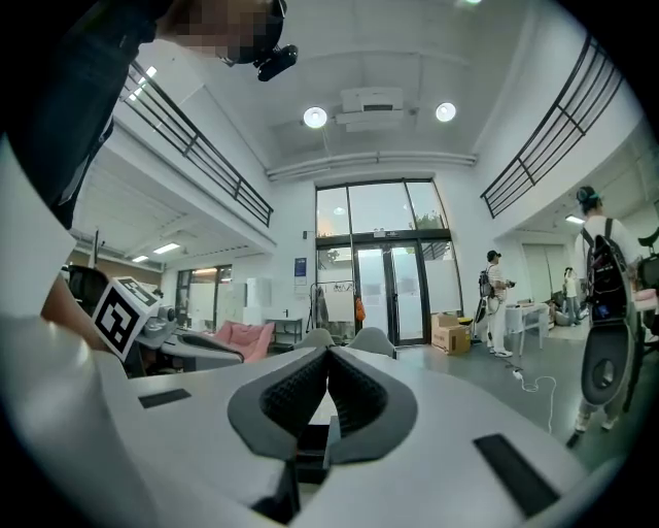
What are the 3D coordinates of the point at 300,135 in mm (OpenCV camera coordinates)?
(-815, -3592, 3487)

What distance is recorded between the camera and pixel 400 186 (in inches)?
150.74

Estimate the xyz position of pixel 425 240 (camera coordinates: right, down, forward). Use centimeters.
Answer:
(233.9, -63.8, 343.4)

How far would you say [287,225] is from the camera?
382.5cm

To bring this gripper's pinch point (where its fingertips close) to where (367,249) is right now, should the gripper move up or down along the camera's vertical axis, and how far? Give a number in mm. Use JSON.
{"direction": "up", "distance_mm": 472}

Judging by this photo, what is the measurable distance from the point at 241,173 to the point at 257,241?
5.153 feet

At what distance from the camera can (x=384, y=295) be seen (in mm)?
3329

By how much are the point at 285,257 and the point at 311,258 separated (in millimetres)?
645

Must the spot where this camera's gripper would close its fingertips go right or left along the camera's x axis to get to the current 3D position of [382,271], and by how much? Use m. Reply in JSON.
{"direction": "right", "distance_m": 1.201}

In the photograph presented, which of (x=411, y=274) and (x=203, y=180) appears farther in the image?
(x=411, y=274)

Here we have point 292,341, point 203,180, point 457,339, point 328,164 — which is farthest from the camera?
point 328,164

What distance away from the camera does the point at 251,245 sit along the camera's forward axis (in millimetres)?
3299

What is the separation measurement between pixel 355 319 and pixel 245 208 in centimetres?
323.5

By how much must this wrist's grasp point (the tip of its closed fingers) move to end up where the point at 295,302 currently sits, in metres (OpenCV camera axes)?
(-0.771, 0.742, 3.267)

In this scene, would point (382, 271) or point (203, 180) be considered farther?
point (382, 271)

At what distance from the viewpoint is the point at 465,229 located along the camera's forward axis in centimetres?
300.8

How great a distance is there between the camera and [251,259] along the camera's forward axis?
380.2 cm

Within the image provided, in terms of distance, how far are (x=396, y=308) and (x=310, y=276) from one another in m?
2.053

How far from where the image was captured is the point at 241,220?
268.1cm

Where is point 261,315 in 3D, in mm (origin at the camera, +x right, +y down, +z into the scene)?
(-1458, 1017, 3066)

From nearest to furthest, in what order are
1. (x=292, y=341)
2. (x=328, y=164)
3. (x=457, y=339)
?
(x=457, y=339), (x=292, y=341), (x=328, y=164)

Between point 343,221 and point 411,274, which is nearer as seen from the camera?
point 411,274

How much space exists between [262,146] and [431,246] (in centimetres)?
509.9

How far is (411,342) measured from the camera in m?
3.057

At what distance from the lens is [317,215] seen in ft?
12.936

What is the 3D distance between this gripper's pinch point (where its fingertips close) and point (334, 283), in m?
3.320

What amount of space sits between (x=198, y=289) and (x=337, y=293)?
4373mm
